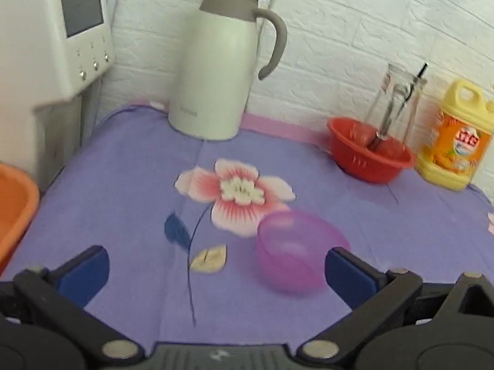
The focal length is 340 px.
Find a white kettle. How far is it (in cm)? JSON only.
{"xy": [215, 76], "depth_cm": 52.1}
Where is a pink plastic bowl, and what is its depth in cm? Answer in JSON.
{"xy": [294, 242], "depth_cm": 36.3}
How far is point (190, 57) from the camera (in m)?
0.52
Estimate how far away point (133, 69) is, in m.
0.65
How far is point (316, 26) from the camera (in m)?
0.60
